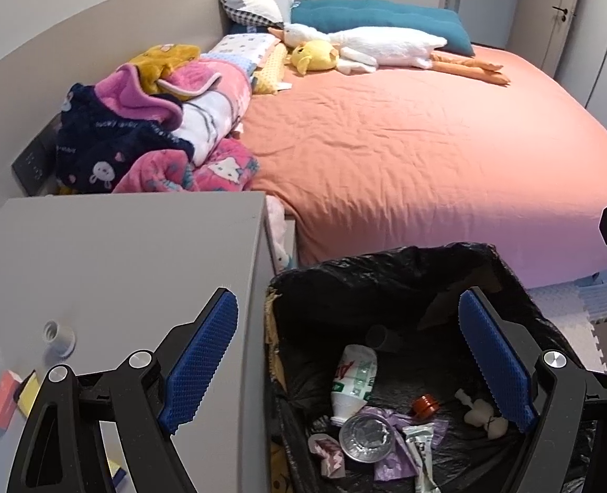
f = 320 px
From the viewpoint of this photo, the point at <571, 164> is thirty-two inches away.
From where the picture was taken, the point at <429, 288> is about seventeen inches away.
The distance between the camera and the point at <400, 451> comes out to sixteen inches.
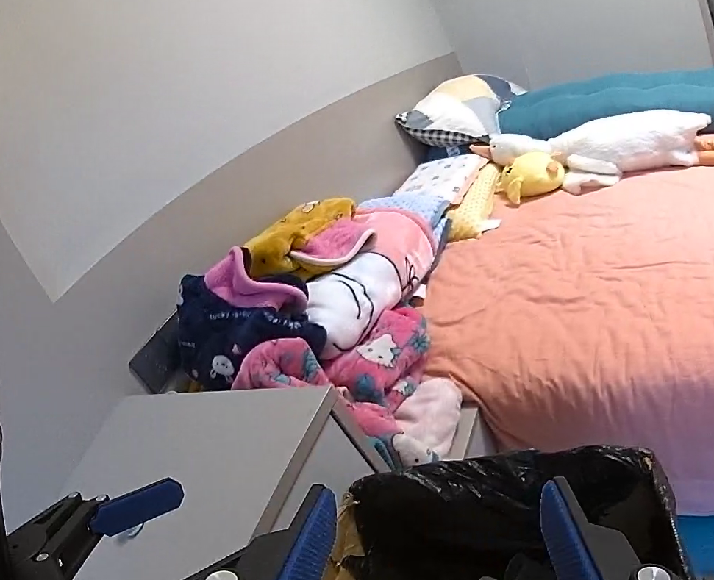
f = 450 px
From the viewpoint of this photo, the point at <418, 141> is seventy-four inches away.
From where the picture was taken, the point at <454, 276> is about forty-three inches away.
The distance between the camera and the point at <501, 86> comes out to seventy-three inches.
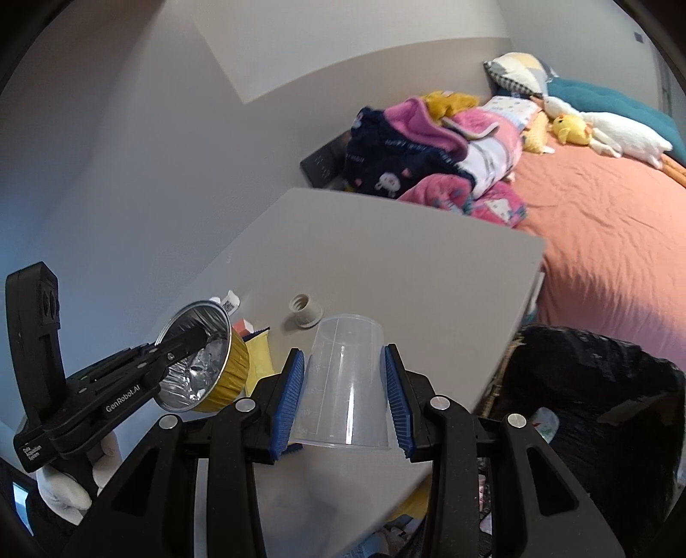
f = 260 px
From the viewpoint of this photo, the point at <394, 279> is eleven inches away.
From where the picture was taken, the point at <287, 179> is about twenty-one inches away.
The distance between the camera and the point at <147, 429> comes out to eleven inches.
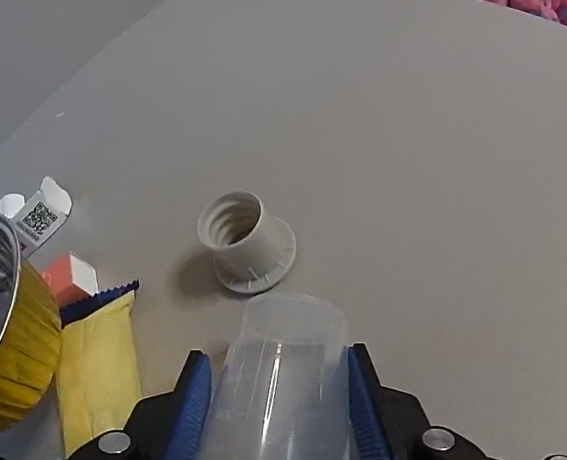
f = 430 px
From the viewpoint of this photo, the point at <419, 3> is nine inches away.
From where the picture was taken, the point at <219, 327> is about six inches away.
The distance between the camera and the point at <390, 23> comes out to nine inches.
